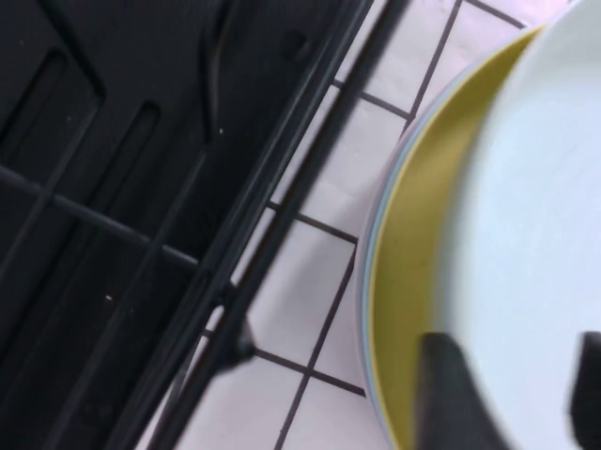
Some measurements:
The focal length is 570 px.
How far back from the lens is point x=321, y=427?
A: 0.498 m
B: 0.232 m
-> B: 0.232 m
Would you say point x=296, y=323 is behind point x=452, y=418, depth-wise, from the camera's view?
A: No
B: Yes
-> B: Yes
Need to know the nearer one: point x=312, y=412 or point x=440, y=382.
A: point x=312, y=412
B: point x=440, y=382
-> B: point x=440, y=382
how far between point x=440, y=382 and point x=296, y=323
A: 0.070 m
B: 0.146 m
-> B: 0.146 m
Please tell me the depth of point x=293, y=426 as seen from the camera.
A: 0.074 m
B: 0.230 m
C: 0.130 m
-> B: 0.230 m
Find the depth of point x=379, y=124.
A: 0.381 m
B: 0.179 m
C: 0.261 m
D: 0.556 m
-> C: 0.261 m
